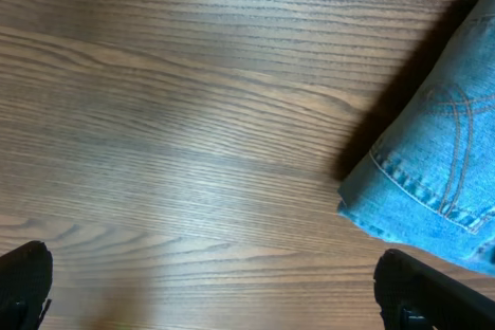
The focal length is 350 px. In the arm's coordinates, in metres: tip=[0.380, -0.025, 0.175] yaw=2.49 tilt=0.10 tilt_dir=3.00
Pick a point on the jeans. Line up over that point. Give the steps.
Jeans: pixel (445, 193)
Spot straight below the gripper: (194, 89)
Gap right in the image ≈ 0.171 m
Gap up in the image ≈ -0.056 m
Image right, in the arm's axes = (cos(yaw), sin(yaw)) = (cos(2.49), sin(2.49)) = (-0.795, 0.606)
Image up, in the arm's axes = (-sin(yaw), cos(yaw)) = (-0.606, -0.795)
Move = gap right × image right + gap up × image up = 0.171 × (-0.795, 0.606) + (-0.056) × (-0.606, -0.795) = (-0.102, 0.148) m
Target = tip + move = (0.380, -0.025) + (-0.102, 0.148) = (0.278, 0.123) m
Length of the move = √((-0.102)² + 0.148²) = 0.180 m
Lined up to begin with (within 0.02 m)? 0.180 ≥ 0.02, so no
